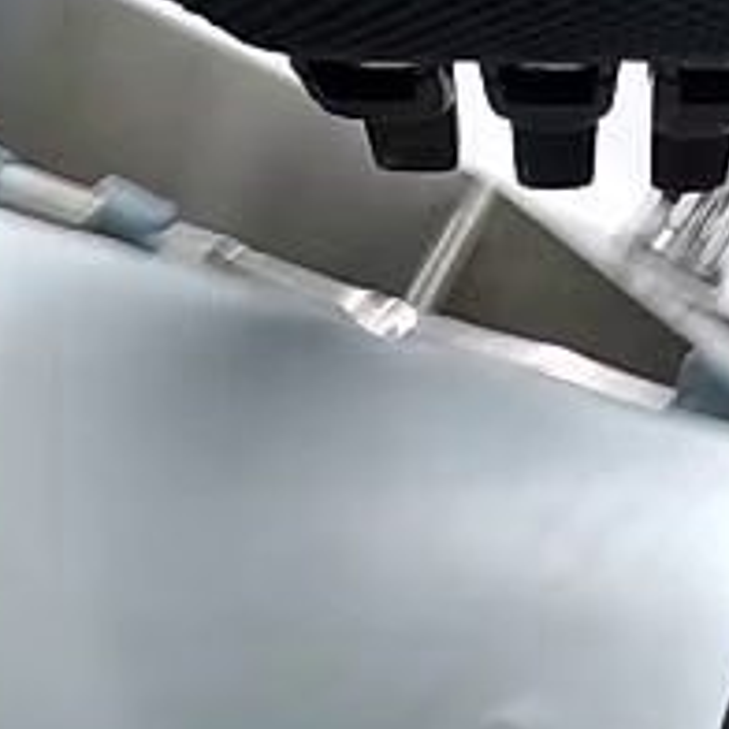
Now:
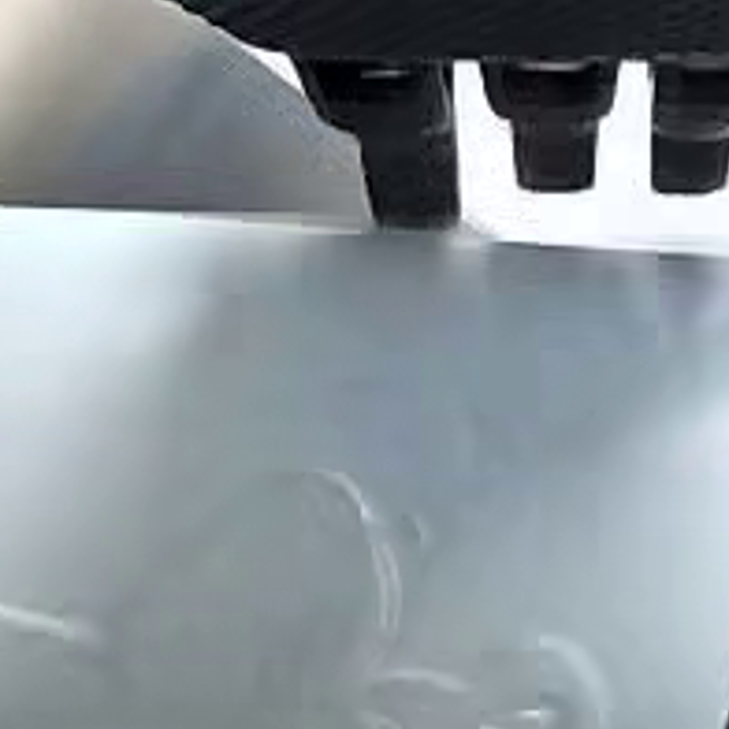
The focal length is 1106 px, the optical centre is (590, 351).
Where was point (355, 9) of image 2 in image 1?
on the gripper
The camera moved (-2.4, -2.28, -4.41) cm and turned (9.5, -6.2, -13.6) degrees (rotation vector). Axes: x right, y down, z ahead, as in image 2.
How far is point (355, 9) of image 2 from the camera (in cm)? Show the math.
Same point in image 1: it moves with the camera, so can't triangulate
Estimated depth ≈ 7.3 cm
